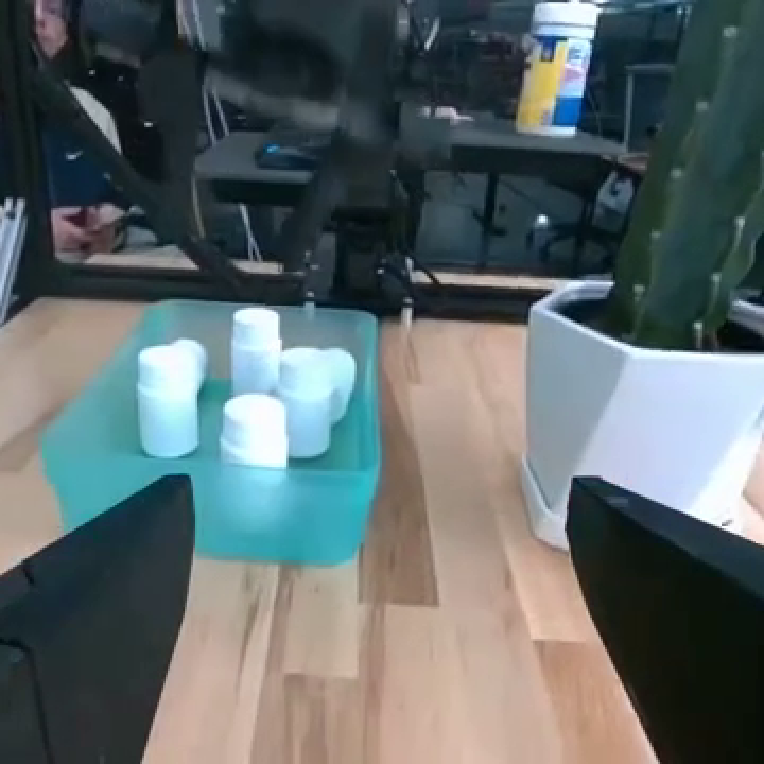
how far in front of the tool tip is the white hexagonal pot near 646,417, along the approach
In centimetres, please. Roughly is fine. 22 cm.
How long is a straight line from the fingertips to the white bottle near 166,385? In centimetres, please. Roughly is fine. 38 cm.
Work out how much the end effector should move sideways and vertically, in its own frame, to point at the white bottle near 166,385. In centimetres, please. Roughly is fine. Left by 12 cm, down by 11 cm.
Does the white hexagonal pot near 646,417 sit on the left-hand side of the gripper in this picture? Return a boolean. False
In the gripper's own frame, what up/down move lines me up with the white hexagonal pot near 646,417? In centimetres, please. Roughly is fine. Down by 8 cm.
